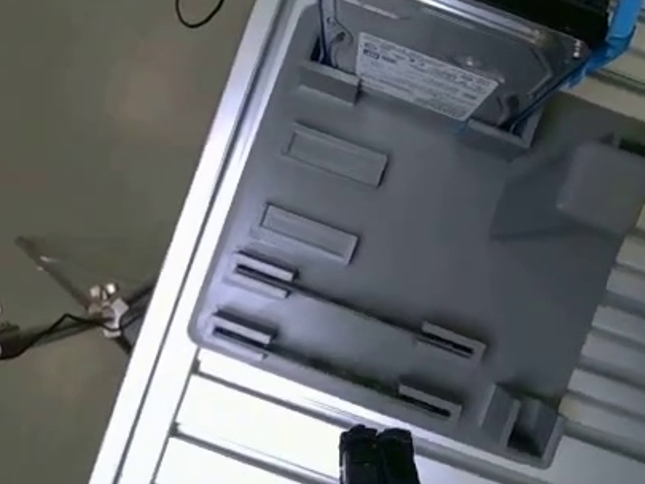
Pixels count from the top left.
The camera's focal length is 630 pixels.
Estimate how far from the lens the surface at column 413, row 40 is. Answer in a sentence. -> The range from the camera to the surface at column 413, row 40 is 25.4 cm.
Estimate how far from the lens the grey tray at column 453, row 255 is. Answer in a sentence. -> The range from the camera to the grey tray at column 453, row 255 is 35.6 cm.
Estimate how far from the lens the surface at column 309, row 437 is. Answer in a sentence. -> The range from the camera to the surface at column 309, row 437 is 36.5 cm.
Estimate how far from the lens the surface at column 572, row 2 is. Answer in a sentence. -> The range from the camera to the surface at column 572, row 2 is 20.9 cm.
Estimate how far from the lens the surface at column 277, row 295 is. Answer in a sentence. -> The range from the camera to the surface at column 277, row 295 is 33.7 cm.
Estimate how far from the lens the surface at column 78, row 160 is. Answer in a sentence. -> The range from the camera to the surface at column 78, row 160 is 124.8 cm.
